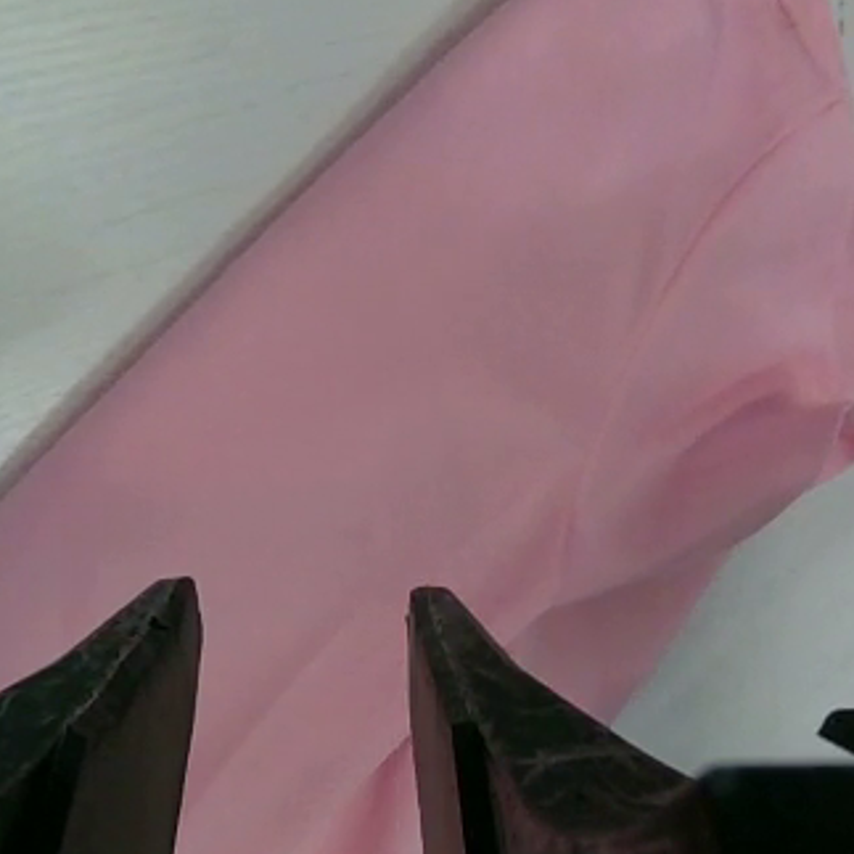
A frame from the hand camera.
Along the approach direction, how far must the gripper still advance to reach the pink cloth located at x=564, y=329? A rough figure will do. 14 centimetres
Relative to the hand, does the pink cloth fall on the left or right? Right
